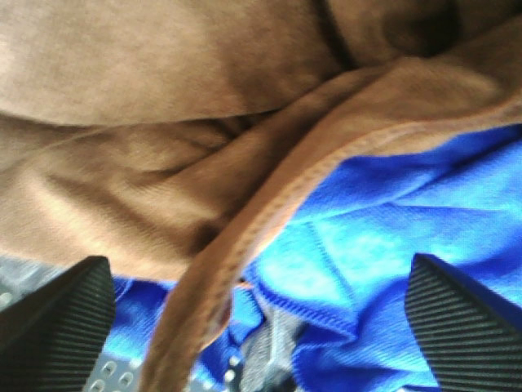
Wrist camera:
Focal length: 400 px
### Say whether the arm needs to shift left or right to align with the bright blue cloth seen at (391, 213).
right

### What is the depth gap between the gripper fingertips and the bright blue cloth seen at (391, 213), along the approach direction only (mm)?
roughly 34 millimeters

